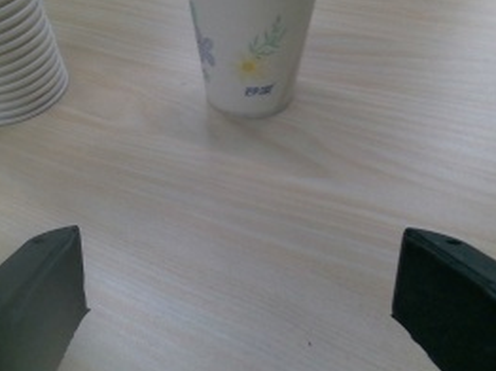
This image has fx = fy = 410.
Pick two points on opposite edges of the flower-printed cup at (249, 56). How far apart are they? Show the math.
Real size: about 5.1 cm
Edge pixels: (201, 56), (300, 56)
Apparent size = 300 - 201 = 99 px
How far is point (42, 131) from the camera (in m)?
0.24
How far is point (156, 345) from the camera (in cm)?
15.7
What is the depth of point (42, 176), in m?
0.22
